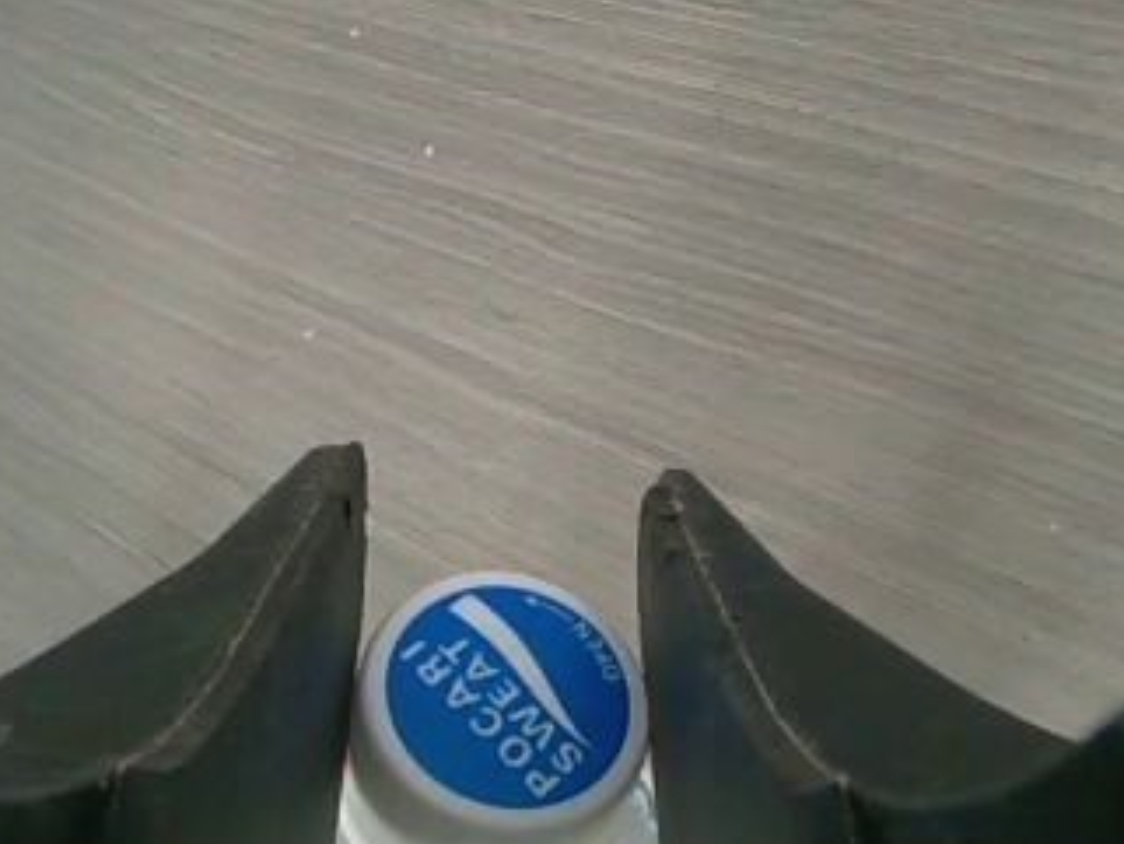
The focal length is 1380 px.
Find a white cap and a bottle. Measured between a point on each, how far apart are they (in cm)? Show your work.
White cap: at (498, 698), depth ≈ 12.9 cm
Bottle: at (491, 842), depth ≈ 12.3 cm
Offset across the image ≈ 1.1 cm
Depth offset = 12.9 − 12.3 = 0.6 cm
Straight-line distance = √(offset across the image² + depth offset²) = √(1.1² + 0.6²) = 1.3 cm
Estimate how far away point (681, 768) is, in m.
0.112
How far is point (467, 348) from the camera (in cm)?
41.5
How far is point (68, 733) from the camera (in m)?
0.076
